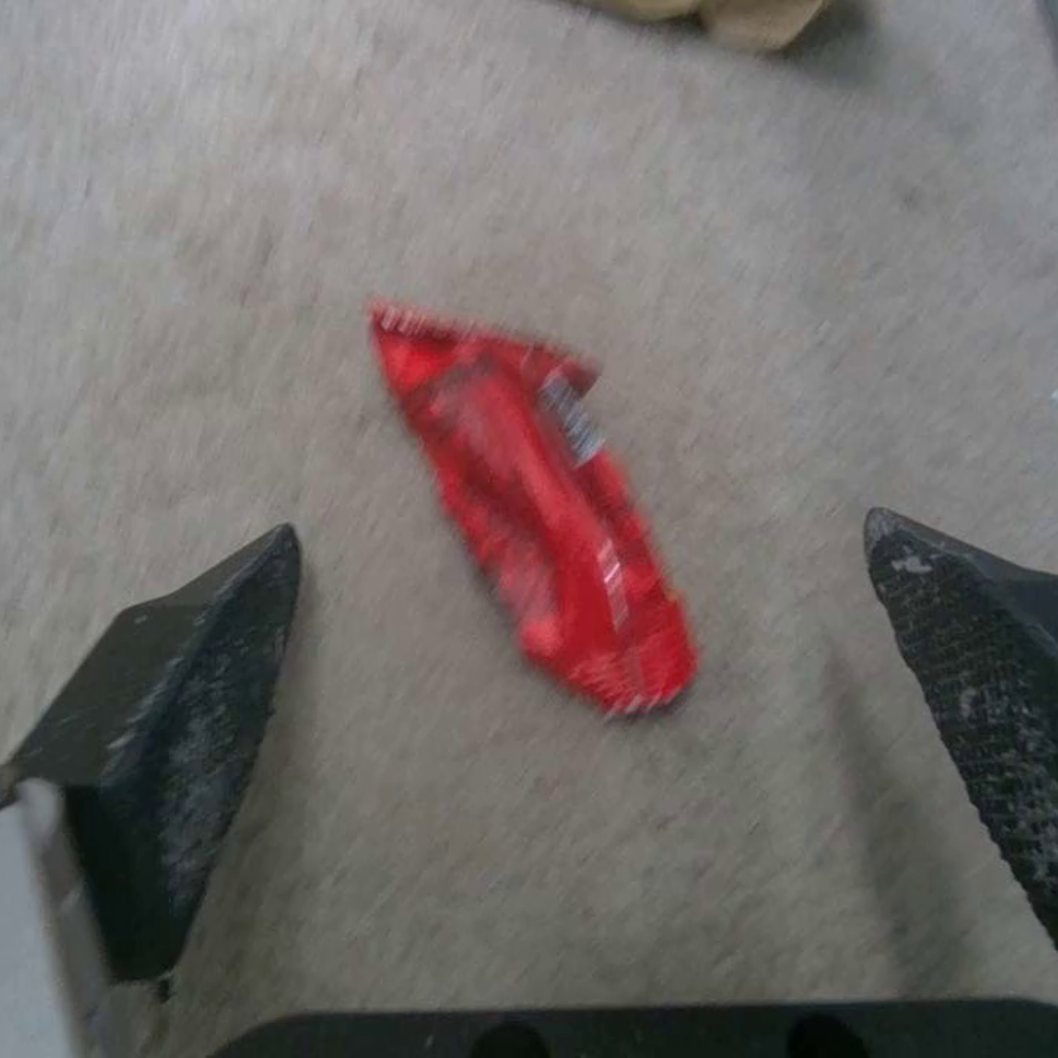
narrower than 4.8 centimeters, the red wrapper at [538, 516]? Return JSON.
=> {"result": true}
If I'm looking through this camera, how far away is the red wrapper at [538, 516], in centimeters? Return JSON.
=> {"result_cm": 13.2}
